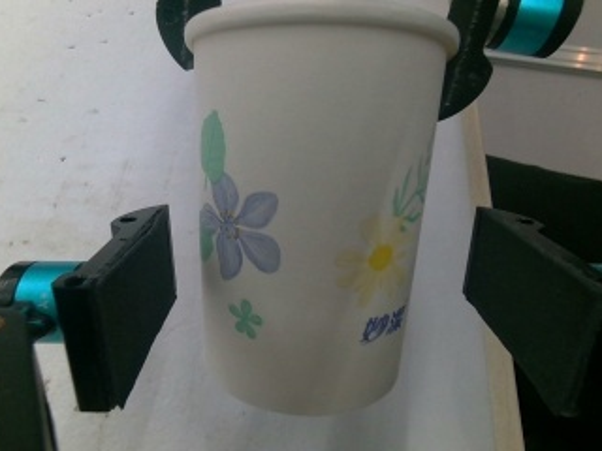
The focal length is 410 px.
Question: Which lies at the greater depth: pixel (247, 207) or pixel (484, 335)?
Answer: pixel (484, 335)

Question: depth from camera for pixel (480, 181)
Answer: approx. 7.7 inches

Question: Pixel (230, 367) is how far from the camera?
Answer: approx. 3.3 inches

